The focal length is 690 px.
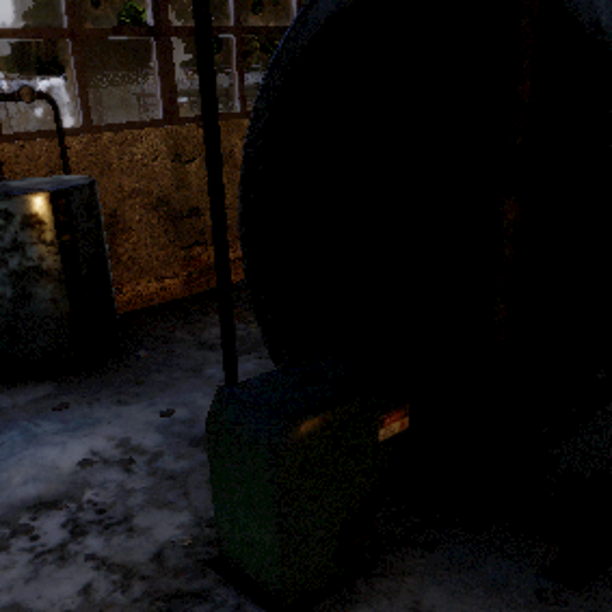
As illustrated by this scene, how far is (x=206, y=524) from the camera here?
5.08 m

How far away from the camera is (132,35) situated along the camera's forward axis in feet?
34.5

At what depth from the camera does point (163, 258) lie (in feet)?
37.1

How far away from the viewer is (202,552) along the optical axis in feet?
15.6

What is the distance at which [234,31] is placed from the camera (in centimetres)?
1169

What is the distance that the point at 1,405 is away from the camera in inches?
296

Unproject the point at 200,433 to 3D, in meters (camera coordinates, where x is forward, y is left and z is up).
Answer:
(6.67, 1.07, -1.30)

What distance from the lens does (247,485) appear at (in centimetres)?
409

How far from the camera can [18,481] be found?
5.83m

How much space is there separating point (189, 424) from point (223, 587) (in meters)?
2.67

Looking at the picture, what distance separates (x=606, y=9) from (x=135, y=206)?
819 cm

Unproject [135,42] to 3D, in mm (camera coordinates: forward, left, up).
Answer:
(39620, 9347, 13451)

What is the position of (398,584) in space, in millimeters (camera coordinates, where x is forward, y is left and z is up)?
(4393, -611, -1868)

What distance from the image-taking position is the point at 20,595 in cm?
429
